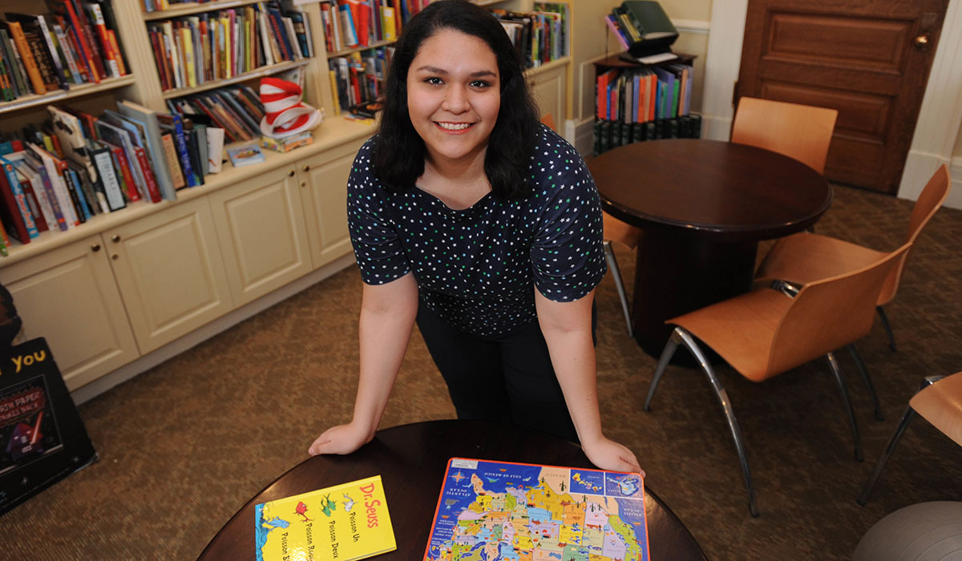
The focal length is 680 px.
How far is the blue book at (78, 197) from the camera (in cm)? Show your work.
Edges: (68, 166), (87, 220)
Physical size ≈ 20.2 cm
Size in the image = sqrt((87 - 68)^2 + (220 - 166)^2) = 57 px
Depth = focal length * physical size / size in the image = 680 * 20.2 / 57 = 241.0 cm
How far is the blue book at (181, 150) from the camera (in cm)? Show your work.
Edges: (168, 113), (192, 187)
Physical size ≈ 29.4 cm
Size in the image = sqrt((192 - 168)^2 + (187 - 113)^2) = 78 px
Depth = focal length * physical size / size in the image = 680 * 29.4 / 78 = 256.3 cm
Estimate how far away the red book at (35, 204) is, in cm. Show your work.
Edges: (21, 175), (43, 231)
Physical size ≈ 20.7 cm
Size in the image = sqrt((43 - 21)^2 + (231 - 175)^2) = 60 px
Depth = focal length * physical size / size in the image = 680 * 20.7 / 60 = 234.6 cm
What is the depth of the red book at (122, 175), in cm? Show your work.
Edges: (105, 141), (133, 202)
Physical size ≈ 24.7 cm
Size in the image = sqrt((133 - 105)^2 + (202 - 141)^2) = 67 px
Depth = focal length * physical size / size in the image = 680 * 24.7 / 67 = 250.7 cm
